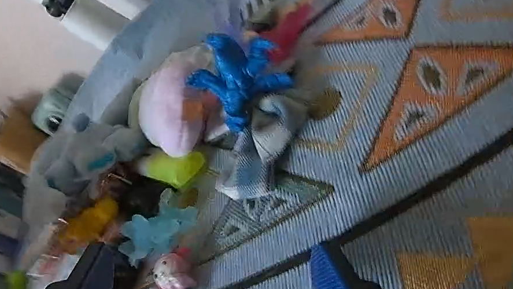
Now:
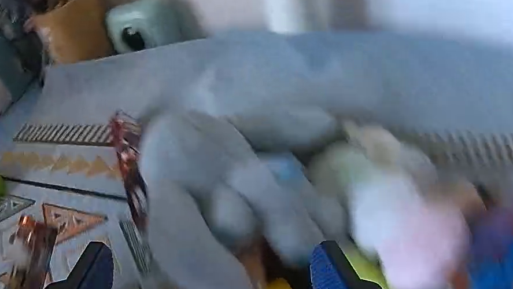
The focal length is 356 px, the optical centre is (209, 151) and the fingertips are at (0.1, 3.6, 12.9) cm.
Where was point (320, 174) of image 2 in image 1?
[125, 119]
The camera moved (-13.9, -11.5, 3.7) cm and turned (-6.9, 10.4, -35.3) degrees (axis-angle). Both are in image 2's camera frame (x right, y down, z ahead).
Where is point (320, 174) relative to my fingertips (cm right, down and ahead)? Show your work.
Same point in image 1: (125, 119)
Lens distortion: small
With the camera's turn undone = (125, 119) rotated by (6.9, -10.4, 35.3) degrees = (105, 8)
Shift in x = 105 - 320 = -215 px
Pixels from centre = 105 - 209 = -104 px
Depth = (focal length * move right - pixels from centre * move ahead) / shift = (356 * (-13.9) - (-104) * 3.7) / (-215) = (-4948.4 - (-384.8)) / (-215) = -4563.6 / (-215) = 21.2 cm
Right of the camera: about 6.9 cm
Down from the camera: about 1.5 cm
From the fingertips = (right, down, depth) - fingertips = (6.9, 1.5, 21.2) - (0.1, 3.6, 12.9) = (6.8, -2.1, 8.3) cm
Would closing now pinch that exact spot? no
